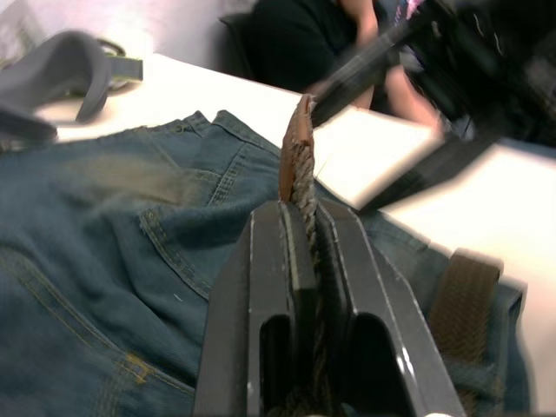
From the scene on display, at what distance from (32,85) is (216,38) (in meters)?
0.448

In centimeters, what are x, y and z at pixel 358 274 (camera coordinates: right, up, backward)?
(1.5, -1.2, -6.2)

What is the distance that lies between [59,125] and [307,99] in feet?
1.507

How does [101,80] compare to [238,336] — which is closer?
[238,336]

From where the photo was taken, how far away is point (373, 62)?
15.8cm

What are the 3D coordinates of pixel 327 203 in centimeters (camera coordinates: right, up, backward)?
(1.2, 0.1, -8.1)

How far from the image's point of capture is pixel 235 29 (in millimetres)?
816

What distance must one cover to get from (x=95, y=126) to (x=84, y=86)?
0.082 meters

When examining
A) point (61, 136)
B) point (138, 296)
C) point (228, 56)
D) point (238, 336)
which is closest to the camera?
point (238, 336)

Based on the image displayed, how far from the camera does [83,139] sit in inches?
16.76

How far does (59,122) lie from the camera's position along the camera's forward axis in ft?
1.464

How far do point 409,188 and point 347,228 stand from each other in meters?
0.082

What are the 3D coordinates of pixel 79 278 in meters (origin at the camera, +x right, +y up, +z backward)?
(-0.134, -0.048, -0.230)

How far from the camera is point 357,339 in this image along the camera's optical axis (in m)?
0.059

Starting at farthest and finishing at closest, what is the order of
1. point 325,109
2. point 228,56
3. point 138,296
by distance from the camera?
point 228,56 > point 138,296 > point 325,109

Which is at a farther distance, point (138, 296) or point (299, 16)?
point (299, 16)

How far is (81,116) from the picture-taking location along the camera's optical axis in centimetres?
45.3

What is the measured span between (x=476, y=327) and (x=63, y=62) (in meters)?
0.565

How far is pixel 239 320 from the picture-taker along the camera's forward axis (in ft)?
0.189

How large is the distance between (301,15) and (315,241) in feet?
2.917

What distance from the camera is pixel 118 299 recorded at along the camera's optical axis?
0.747ft

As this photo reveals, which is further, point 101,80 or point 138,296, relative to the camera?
point 101,80

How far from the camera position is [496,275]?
234 mm
